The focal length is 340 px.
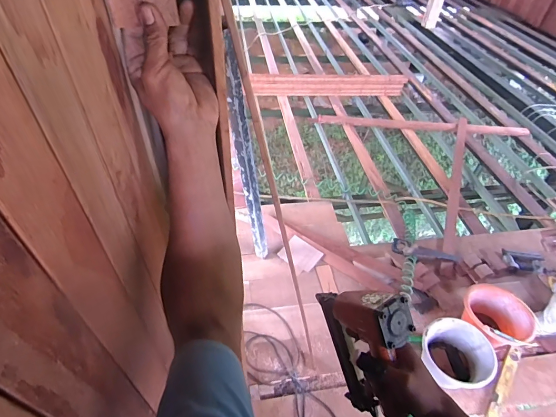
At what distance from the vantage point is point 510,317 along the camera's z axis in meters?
1.479

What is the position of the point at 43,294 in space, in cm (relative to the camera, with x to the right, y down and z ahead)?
(-14.1, 5.2, 20.5)

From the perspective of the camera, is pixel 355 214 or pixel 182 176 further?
pixel 355 214

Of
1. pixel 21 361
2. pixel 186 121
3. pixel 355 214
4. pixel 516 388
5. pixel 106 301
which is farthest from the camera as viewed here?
pixel 355 214

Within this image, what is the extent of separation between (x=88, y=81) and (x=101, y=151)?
0.194ft

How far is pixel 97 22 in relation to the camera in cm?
31.6

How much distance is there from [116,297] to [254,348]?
4.314ft

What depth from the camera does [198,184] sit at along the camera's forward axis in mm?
380

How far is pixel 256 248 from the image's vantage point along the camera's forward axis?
1.889 meters

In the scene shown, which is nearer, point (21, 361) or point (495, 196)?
point (21, 361)

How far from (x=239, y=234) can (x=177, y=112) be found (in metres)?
1.538

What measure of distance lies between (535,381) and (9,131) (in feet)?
5.951

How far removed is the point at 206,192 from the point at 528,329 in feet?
5.406

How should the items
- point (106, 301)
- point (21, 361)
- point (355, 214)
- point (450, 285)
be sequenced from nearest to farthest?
1. point (21, 361)
2. point (106, 301)
3. point (450, 285)
4. point (355, 214)

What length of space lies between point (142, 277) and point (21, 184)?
0.231 meters

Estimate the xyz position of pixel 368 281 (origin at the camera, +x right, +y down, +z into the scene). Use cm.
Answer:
(47.7, 38.3, 180.1)

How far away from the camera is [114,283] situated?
31.9 cm

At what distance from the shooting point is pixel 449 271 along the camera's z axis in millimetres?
1810

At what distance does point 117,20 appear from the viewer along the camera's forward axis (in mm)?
347

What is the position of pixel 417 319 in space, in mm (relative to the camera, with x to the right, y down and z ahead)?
(659, 524, 1623)

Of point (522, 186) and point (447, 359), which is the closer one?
point (447, 359)

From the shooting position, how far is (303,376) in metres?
1.433

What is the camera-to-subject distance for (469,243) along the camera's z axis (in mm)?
1895
